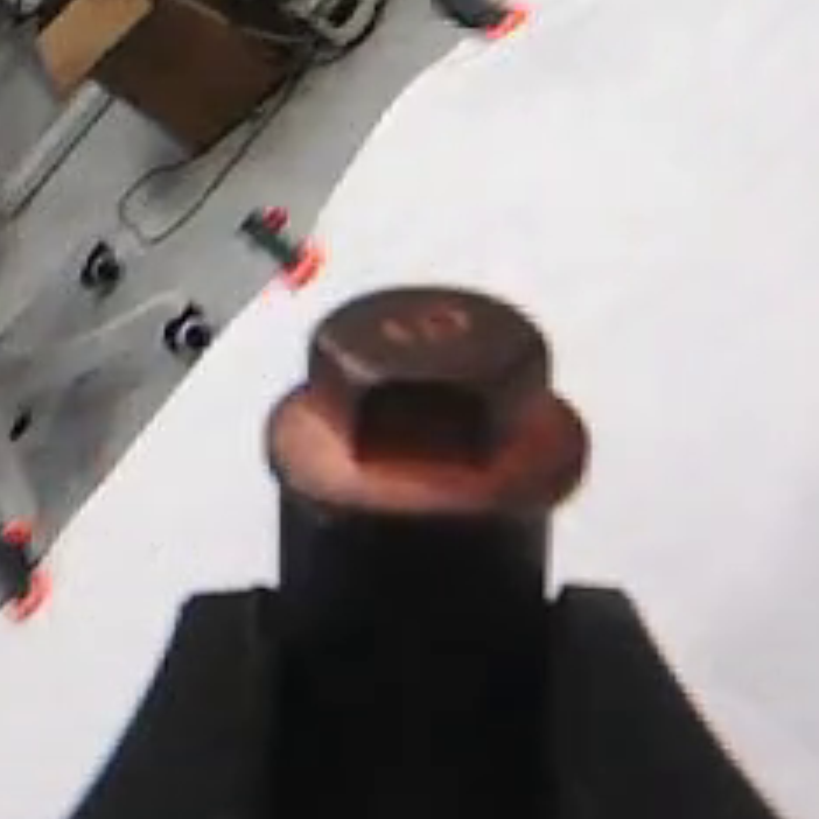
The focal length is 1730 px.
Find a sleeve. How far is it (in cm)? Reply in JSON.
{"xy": [411, 722], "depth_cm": 10.3}
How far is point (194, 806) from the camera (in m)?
0.088
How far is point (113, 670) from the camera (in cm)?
62.0
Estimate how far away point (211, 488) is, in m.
0.645
